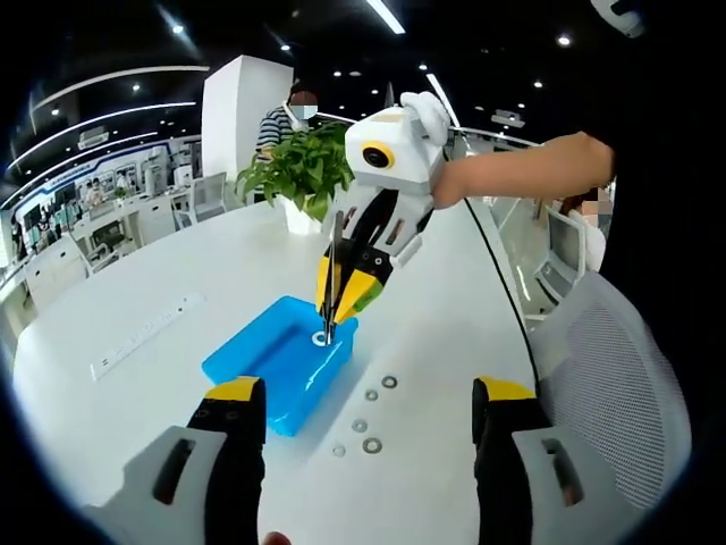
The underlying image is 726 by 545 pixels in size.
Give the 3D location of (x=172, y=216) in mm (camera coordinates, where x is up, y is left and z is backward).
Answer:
(581, 1999, -1813)

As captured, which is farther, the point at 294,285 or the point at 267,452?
the point at 294,285

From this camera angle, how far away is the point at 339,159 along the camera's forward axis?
1.992ft

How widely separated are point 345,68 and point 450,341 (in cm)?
456.9

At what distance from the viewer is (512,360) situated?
291mm

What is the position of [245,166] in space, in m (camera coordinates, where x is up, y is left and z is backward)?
(1.393, 1.592, -2.625)

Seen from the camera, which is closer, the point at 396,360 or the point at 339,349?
the point at 339,349

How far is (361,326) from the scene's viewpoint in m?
0.362

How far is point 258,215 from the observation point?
945 mm

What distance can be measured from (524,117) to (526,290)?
4.558 m

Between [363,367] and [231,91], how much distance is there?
354.6 cm

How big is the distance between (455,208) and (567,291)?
0.831 m

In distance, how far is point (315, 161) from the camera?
1.818 feet

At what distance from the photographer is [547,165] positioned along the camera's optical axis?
20.5cm

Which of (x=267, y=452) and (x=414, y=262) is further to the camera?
(x=414, y=262)

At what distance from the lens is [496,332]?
350mm

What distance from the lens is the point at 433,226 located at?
2.847 feet

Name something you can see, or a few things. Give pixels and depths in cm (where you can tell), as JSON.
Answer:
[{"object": "small washer", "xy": [320, 336]}, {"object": "container", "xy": [255, 361], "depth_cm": 27.3}]
